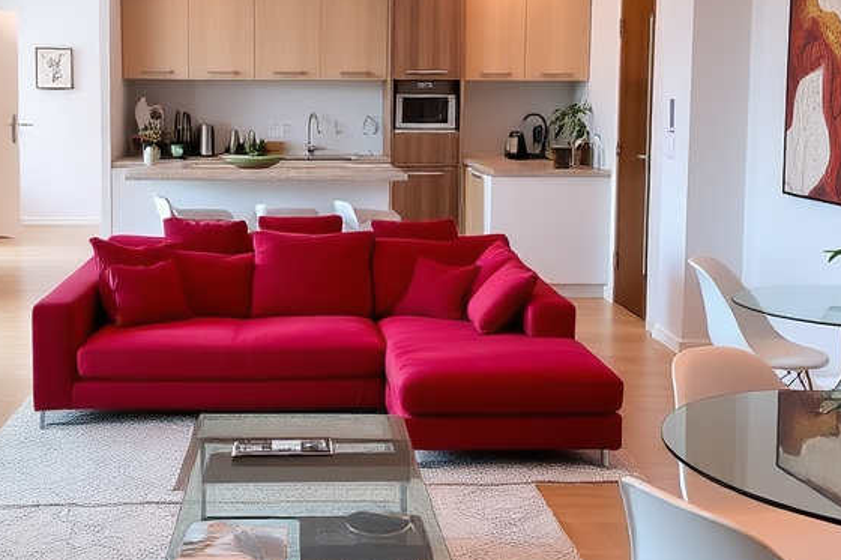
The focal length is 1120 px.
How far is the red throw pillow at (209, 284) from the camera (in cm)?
527.7
